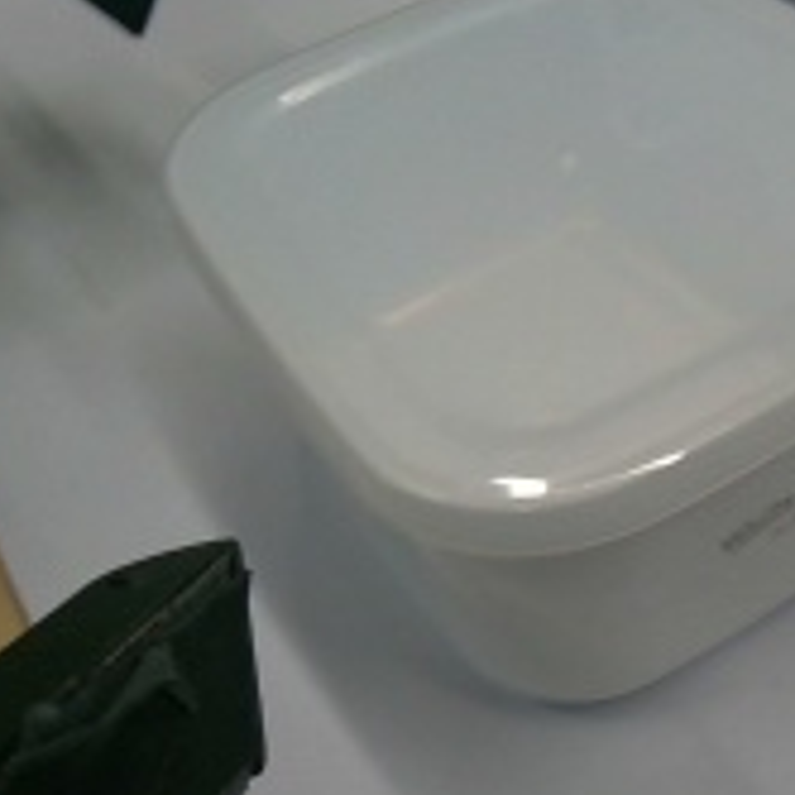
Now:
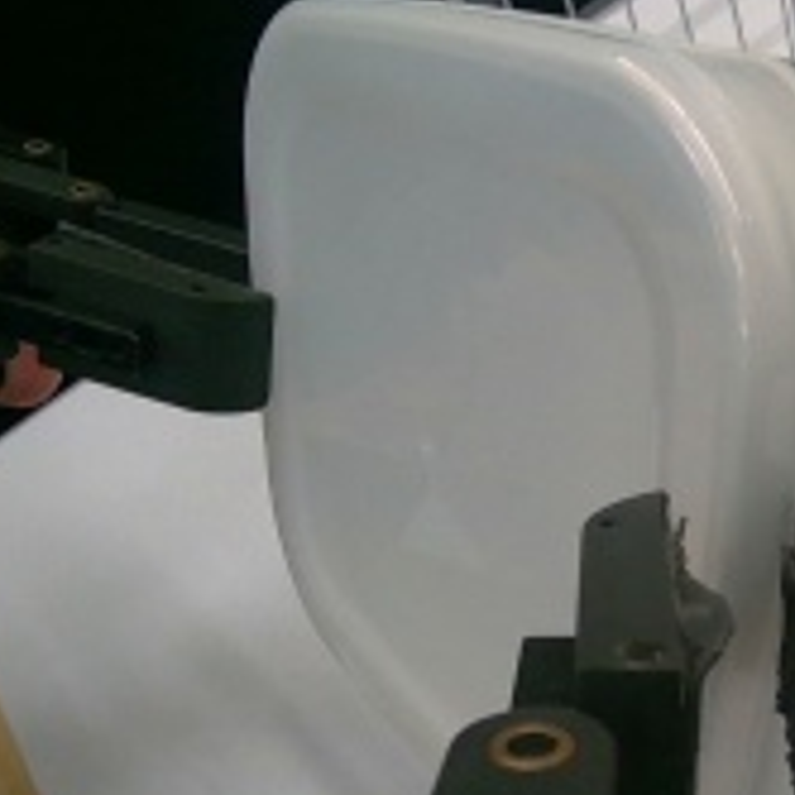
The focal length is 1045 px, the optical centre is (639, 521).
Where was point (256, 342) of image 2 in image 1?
moved
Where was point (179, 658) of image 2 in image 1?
[62, 145]
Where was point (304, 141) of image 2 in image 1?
out of view
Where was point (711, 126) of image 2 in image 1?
out of view
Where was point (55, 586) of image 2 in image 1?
out of view
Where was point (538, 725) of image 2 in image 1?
on the gripper
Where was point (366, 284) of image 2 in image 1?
out of view
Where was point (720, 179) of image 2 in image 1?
out of view
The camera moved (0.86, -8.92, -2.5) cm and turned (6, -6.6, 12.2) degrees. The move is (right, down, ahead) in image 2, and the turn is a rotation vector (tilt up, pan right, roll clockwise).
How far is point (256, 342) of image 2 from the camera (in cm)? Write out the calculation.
Same point in image 1: it moved, so can't triangulate
Estimated depth ≈ 19.2 cm
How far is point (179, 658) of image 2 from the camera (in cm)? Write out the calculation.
Same point in image 1: (62, 145)
Lens distortion: small
With the camera's turn undone = (62, 145) rotated by (-6, 6.6, -12.2) degrees = (173, 387)
Parallax in y = 387 - 658 = -271 px
Pixels from centre = 387 - 521 = -134 px
Depth = (focal length · move down - pixels from centre · move ahead) / parallax = (1045 · (-8.92) - (-134) · (-2.5)) / (-271) = (-9321.4 - 335) / (-271) = -9656.4 / (-271) = 35.6 cm
